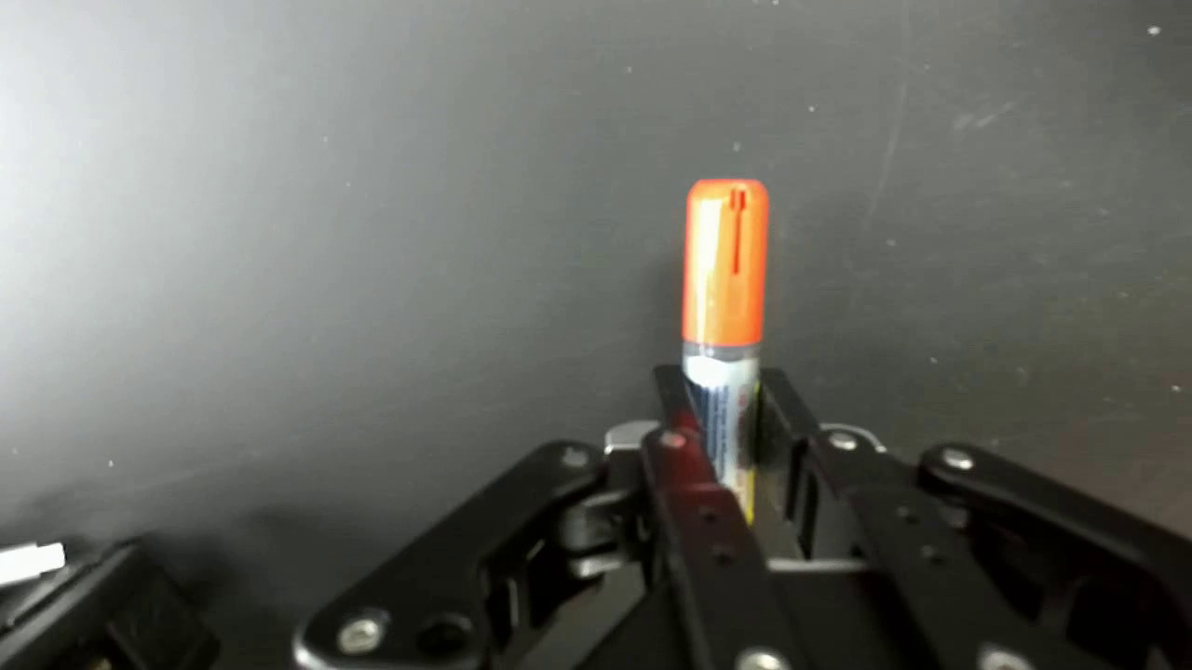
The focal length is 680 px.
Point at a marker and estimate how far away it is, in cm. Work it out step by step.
Pixel: (726, 201)
Edges: (684, 348), (759, 351)
Size in pixels = √((759 - 684)² + (351 - 348)²) = 75 px
Physical size ≈ 1.7 cm
Distance = focal length × physical size / size in pixels = 680 × 1.7 / 75 = 15.4 cm
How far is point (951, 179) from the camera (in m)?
0.209
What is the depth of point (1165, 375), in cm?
22.7
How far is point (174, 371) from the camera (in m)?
0.230
